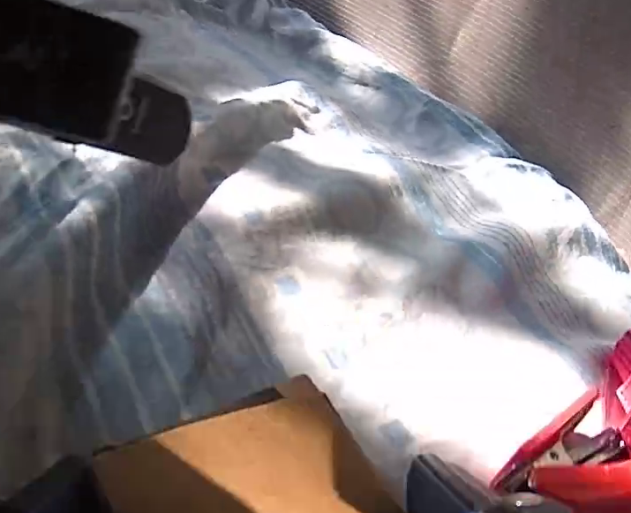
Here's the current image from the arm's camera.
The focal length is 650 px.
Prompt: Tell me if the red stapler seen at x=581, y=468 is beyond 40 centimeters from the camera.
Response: nope

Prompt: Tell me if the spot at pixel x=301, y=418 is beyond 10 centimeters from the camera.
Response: yep

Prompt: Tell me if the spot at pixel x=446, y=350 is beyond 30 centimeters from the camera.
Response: nope

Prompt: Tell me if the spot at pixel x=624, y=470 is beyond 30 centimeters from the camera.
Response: nope

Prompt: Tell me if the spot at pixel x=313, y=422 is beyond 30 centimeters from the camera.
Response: nope

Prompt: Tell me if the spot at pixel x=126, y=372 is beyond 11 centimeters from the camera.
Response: yep

